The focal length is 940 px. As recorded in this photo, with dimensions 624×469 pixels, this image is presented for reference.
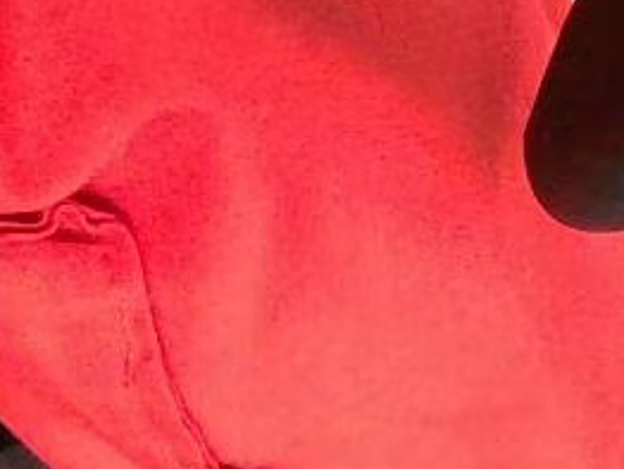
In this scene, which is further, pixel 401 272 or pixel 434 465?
pixel 434 465

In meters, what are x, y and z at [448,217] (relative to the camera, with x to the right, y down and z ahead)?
(0.016, -0.002, 0.114)

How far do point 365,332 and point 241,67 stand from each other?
39 millimetres

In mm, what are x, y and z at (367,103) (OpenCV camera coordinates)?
(6, -14, 104)

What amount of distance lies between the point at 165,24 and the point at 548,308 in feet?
0.23

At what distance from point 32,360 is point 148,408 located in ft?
0.05

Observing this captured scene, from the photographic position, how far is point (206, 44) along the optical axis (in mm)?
90

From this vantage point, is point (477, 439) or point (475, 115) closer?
point (475, 115)

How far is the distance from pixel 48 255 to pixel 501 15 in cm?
6.9

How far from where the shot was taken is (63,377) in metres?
0.10

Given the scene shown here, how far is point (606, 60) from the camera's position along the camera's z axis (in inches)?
3.44

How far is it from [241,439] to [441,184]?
4.1cm

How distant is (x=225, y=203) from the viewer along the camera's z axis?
9.7cm

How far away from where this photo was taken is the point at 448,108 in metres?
0.11

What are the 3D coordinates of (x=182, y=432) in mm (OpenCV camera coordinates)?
(-16, 24, 113)

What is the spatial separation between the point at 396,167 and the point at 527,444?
5.8 cm

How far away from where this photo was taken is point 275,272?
0.343ft

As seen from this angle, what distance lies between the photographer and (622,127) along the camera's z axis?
89mm

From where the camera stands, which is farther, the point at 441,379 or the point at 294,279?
the point at 441,379

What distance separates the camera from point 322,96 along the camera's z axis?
0.329 ft

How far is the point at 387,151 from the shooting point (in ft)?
0.35
